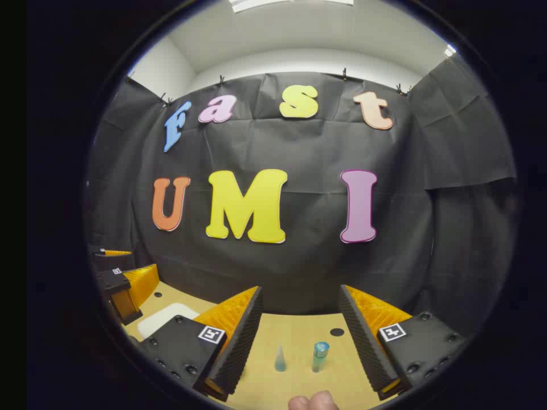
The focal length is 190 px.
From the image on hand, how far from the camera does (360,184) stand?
678 mm

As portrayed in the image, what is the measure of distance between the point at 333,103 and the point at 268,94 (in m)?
0.309

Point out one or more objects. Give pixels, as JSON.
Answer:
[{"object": "small cone-shaped bottle", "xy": [280, 360]}, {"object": "teal cap", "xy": [322, 346]}]

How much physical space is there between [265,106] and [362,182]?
0.580 metres

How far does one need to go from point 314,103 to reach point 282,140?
272 mm

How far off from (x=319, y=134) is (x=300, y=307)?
0.852 metres

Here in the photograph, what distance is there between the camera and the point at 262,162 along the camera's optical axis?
75.1cm

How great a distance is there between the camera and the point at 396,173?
2.204 feet

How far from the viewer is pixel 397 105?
0.686 metres

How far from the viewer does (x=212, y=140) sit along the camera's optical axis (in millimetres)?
798

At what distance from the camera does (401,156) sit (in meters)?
0.673

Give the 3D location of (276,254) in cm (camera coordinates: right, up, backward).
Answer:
(0.8, -21.9, -72.0)

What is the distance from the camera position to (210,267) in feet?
2.531

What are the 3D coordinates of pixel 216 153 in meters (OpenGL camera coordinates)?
(-0.260, 0.265, -0.790)

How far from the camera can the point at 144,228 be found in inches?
33.54
